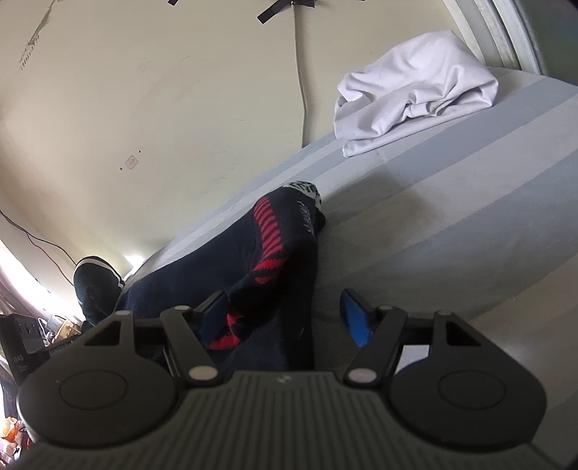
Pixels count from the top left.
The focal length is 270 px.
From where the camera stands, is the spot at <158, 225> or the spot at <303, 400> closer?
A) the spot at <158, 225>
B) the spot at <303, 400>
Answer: B
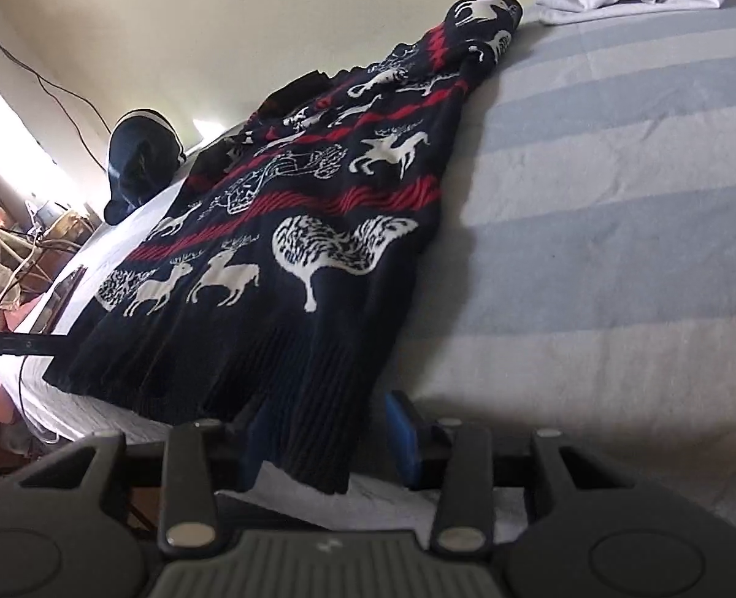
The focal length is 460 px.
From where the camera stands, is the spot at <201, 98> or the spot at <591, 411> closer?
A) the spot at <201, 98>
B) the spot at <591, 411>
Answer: B
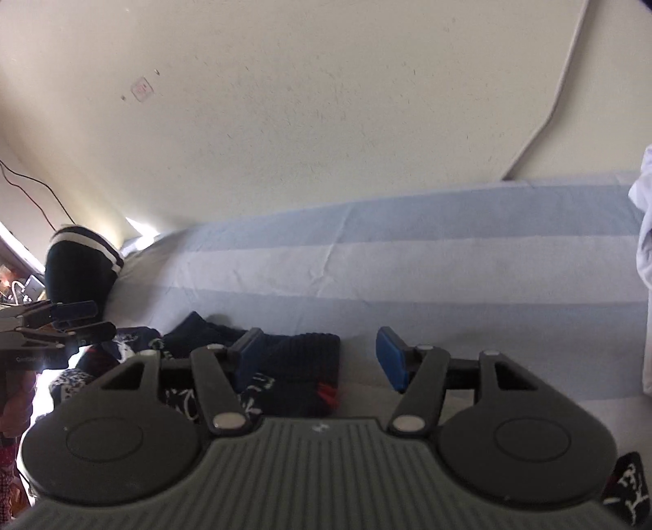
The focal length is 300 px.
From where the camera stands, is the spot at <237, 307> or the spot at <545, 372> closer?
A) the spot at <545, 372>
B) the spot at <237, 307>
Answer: A
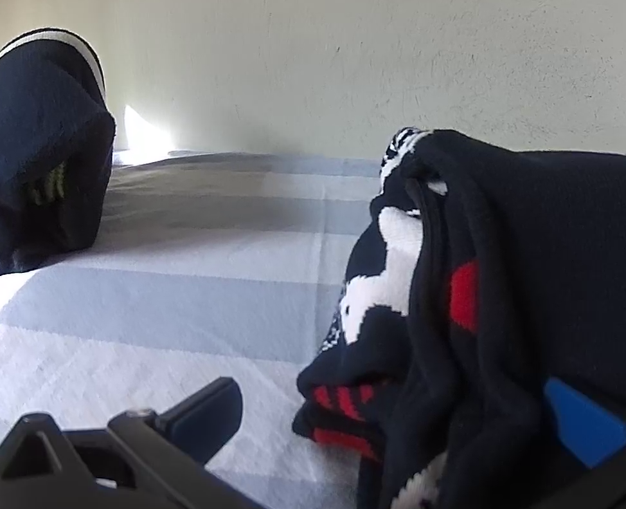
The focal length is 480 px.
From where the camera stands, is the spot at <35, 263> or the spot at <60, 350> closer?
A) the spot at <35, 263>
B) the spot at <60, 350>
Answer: B
